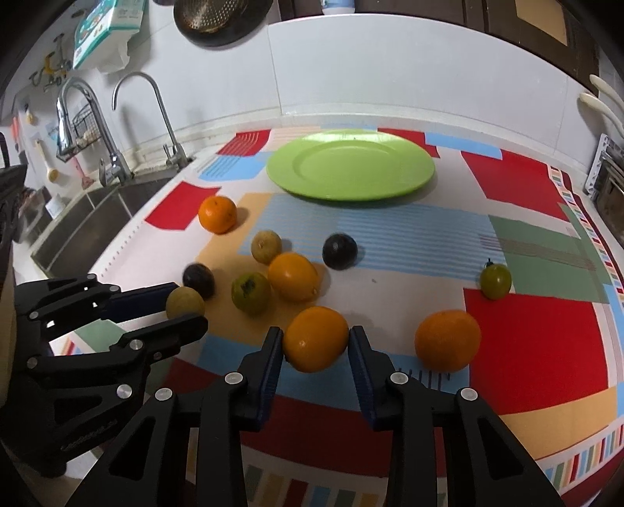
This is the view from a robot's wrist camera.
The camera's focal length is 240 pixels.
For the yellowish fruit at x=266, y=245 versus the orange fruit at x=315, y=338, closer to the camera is the orange fruit.
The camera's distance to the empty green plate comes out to 29.3 centimetres.
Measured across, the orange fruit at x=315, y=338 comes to 3.3 centimetres.
